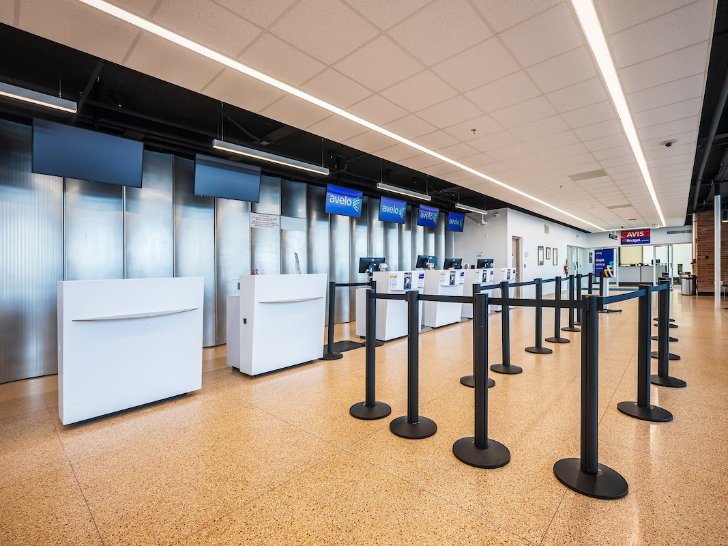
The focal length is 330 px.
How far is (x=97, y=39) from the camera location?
2.94 metres

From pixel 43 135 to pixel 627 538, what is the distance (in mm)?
6304

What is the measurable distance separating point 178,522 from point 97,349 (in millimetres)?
1922

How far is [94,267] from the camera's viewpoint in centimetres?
490

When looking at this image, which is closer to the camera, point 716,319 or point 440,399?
point 440,399

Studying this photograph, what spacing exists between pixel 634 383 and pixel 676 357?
1659 millimetres

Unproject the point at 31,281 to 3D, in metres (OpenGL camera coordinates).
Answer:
(-4.20, -0.11, -4.45)

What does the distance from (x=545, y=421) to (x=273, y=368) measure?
3.02m

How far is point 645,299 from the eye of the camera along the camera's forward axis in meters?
2.71

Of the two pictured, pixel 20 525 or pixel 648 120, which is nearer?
pixel 20 525

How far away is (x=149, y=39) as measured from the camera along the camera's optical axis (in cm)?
294

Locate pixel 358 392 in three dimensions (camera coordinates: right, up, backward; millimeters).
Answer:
(-44, -1246, -3481)

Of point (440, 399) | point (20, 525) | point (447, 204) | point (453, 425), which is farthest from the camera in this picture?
point (447, 204)

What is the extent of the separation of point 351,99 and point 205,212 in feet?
11.4

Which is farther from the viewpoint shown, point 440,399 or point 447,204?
point 447,204

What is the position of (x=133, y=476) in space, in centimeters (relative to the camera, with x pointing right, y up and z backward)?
(-145, -129, -218)

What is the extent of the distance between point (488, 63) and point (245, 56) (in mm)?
2309

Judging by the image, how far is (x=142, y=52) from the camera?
3.11 metres

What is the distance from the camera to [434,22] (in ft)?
8.77

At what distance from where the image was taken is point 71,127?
4273 millimetres

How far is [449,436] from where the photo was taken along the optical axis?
251 cm

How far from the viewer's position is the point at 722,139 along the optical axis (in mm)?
5769

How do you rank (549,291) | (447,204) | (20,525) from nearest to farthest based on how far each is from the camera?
(20,525) < (447,204) < (549,291)
